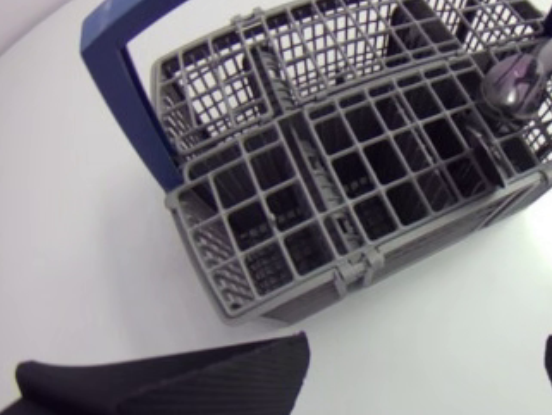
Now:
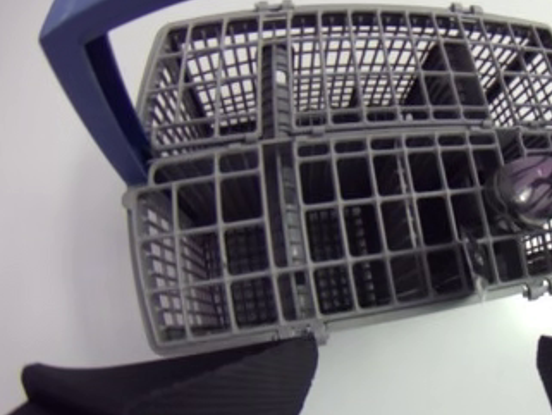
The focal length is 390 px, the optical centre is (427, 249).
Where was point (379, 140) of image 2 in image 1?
[374, 89]
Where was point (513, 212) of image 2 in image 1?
[507, 114]
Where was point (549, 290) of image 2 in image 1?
out of view
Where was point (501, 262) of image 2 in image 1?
[512, 158]
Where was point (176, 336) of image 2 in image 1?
[244, 302]
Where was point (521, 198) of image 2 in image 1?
[510, 100]
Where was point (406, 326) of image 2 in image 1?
[450, 265]
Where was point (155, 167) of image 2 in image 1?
[187, 168]
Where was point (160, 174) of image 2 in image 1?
[192, 173]
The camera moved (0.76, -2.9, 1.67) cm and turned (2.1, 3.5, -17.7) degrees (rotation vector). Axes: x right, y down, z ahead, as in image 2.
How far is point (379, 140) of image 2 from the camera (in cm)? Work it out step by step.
In image 1: (374, 89)
Lens distortion: too large to triangulate
Depth: about 15.3 cm
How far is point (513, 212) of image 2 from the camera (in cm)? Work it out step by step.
In image 1: (507, 114)
Lens distortion: too large to triangulate
Depth: about 15.8 cm
